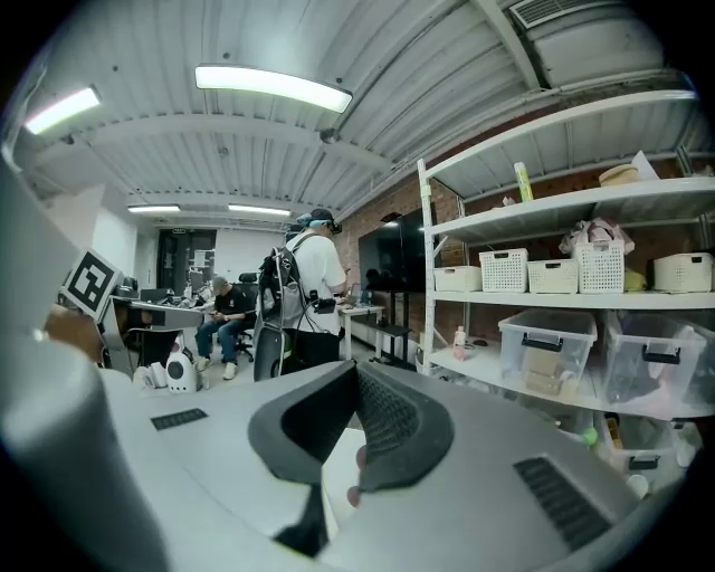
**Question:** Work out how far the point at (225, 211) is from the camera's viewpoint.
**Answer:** 3.22 meters.

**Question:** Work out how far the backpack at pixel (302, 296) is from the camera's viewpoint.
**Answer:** 0.89 meters.

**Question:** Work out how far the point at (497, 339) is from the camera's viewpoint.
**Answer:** 1.13 meters.

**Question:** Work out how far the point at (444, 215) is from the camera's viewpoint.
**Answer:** 1.58 meters.

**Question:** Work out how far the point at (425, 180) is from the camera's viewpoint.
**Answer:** 1.03 meters.

